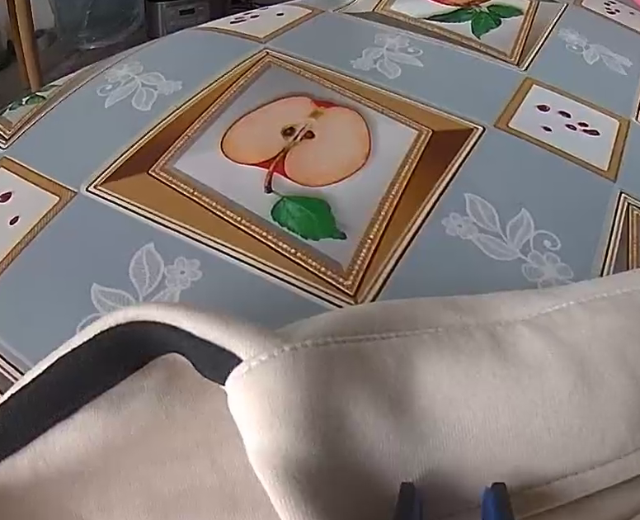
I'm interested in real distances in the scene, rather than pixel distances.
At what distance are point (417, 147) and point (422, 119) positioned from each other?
0.95 inches

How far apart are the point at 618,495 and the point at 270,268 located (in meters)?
0.133

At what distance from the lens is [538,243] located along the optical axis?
0.627 ft

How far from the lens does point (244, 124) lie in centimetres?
23.0

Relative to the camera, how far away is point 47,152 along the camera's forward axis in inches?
8.60

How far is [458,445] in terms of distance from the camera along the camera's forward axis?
0.366 feet

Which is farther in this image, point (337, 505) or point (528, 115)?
point (528, 115)

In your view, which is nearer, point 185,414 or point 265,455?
point 265,455

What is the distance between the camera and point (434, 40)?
0.975ft

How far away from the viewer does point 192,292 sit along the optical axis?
16.8 centimetres

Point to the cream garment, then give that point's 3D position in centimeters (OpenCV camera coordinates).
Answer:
(458, 404), at (3.3, 3.4, 11.5)

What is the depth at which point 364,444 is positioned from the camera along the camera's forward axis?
109mm

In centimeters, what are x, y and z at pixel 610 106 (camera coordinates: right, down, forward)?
(16.5, -10.2, 26.1)

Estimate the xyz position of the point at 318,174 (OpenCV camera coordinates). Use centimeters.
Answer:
(-0.1, -3.5, 21.0)

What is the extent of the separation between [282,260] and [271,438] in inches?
3.28

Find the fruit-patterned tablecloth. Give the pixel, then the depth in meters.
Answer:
(409, 73), 0.268 meters

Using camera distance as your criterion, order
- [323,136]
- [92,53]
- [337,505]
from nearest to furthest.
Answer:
1. [337,505]
2. [323,136]
3. [92,53]

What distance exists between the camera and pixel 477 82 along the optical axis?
0.266 metres

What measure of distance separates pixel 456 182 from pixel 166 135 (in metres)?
0.132
